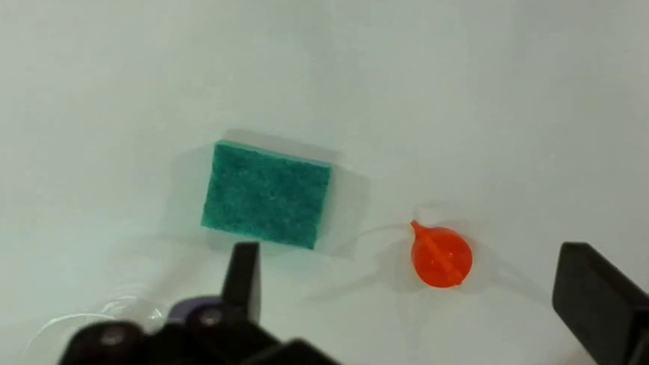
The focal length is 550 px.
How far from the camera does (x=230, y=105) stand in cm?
38.6

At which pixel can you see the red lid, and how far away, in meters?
(441, 257), 0.396 meters

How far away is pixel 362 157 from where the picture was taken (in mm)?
395

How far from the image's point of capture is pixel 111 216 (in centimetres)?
39.7

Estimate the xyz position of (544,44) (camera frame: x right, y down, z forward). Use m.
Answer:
(0.151, -0.094, 0.385)

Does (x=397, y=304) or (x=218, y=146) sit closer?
(x=218, y=146)

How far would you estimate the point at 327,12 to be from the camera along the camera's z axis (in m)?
0.38

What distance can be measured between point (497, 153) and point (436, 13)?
0.11m

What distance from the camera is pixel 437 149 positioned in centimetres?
39.6

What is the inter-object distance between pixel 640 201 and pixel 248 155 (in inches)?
11.19

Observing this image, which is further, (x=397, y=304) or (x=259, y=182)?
(x=397, y=304)

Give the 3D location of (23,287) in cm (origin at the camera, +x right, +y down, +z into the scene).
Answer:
(-22.8, 8.0, 40.4)

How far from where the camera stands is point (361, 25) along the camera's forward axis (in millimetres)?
380

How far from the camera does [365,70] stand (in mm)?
385

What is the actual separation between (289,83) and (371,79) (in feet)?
0.19

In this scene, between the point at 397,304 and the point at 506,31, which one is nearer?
the point at 506,31

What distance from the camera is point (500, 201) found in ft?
1.32

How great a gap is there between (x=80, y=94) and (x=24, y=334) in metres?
0.19
